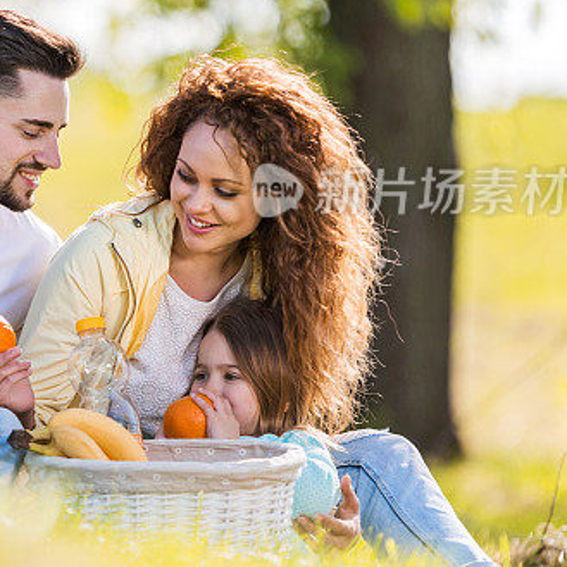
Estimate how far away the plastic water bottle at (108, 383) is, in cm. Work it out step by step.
Endpoints: (102, 317), (128, 432)
Physical size ≈ 34.6 cm
Size in the image = √((128 − 102)² + (432 − 317)²) = 118 px
Focal length ≈ 2920 px
Depth = focal length × physical size ÷ size in the image = 2920 × 34.6 ÷ 118 = 856.2 cm
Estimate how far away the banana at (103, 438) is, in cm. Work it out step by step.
Endpoints: (56, 413), (146, 460)
Physical size ≈ 25.8 cm
Size in the image = √((146 − 56)² + (460 − 413)²) = 102 px
Depth = focal length × physical size ÷ size in the image = 2920 × 25.8 ÷ 102 = 738.6 cm
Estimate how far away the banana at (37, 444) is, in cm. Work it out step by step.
Endpoints: (7, 442), (61, 453)
Physical size ≈ 13.9 cm
Size in the image = √((61 − 7)² + (453 − 442)²) = 55 px
Depth = focal length × physical size ÷ size in the image = 2920 × 13.9 ÷ 55 = 738.0 cm
